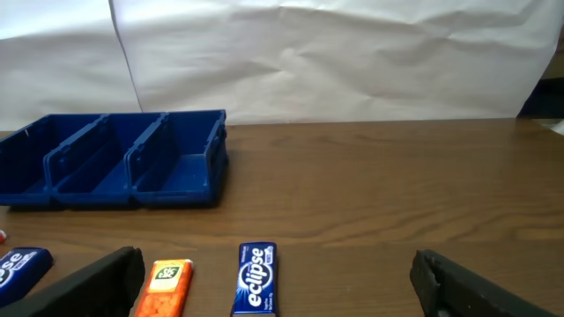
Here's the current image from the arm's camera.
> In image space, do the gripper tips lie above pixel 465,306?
Yes.
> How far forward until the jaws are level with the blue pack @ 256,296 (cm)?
8.8 cm.
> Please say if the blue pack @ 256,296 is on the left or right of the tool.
Left.
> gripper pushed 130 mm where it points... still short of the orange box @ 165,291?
No.
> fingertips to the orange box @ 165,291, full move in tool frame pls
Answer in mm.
Left: 106 mm, down: 152 mm, forward: 96 mm.
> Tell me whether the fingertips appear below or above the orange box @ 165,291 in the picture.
Above.
